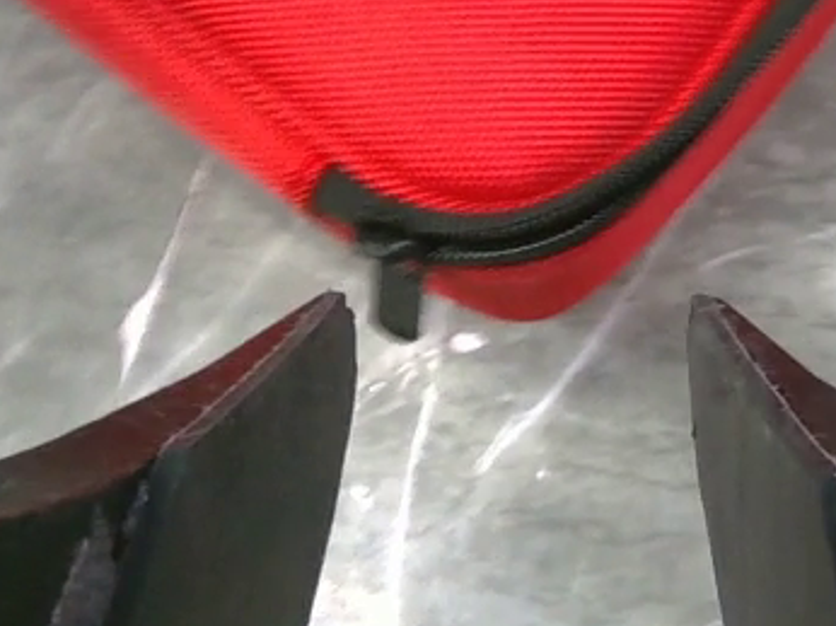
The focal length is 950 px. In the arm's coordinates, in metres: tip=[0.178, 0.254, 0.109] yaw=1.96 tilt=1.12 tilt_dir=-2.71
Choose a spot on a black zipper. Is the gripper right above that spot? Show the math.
Black zipper: pixel (407, 238)
Where the gripper would land: (568, 367)
Error right in the image ≈ -0.021 m
Error up in the image ≈ 0.015 m
Image right, in the arm's axes = (cos(yaw), sin(yaw)) = (cos(1.96), sin(1.96)) = (-0.379, 0.925)
Image up, in the arm's axes = (-sin(yaw), cos(yaw)) = (-0.925, -0.379)
Move = error right × image right + error up × image up = -0.021 × (-0.379, 0.925) + 0.015 × (-0.925, -0.379) = (-0.006, -0.025) m
Goal = tip + move = (0.178, 0.254) + (-0.006, -0.025) = (0.172, 0.229) m
Length of the move = √((-0.006)² + (-0.025)²) = 0.026 m
Lined up (within 0.02 m)? 0.026 ≥ 0.02, so no
